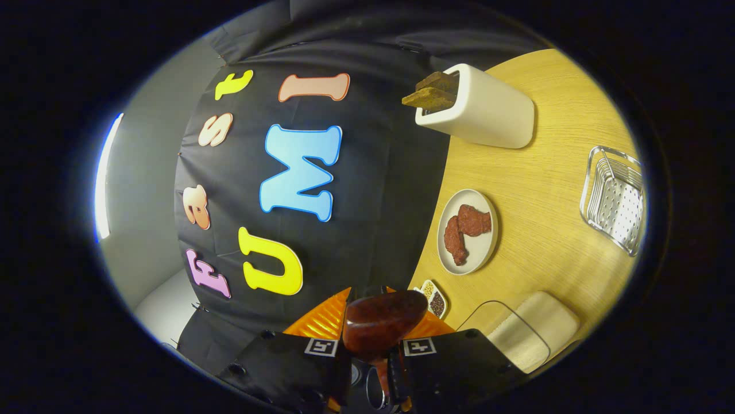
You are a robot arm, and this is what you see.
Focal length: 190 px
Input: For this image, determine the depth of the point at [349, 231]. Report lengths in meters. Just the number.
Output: 0.644
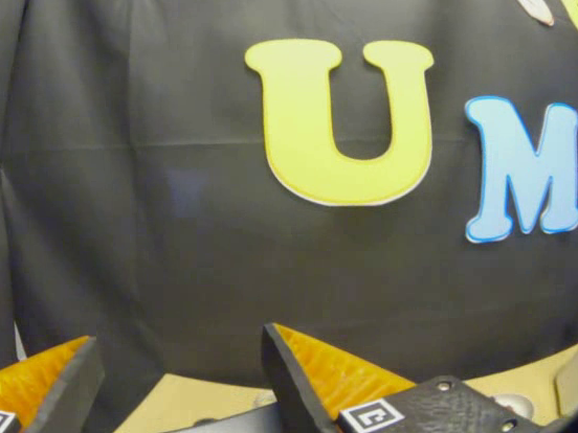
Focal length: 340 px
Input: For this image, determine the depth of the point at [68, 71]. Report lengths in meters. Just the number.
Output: 0.534
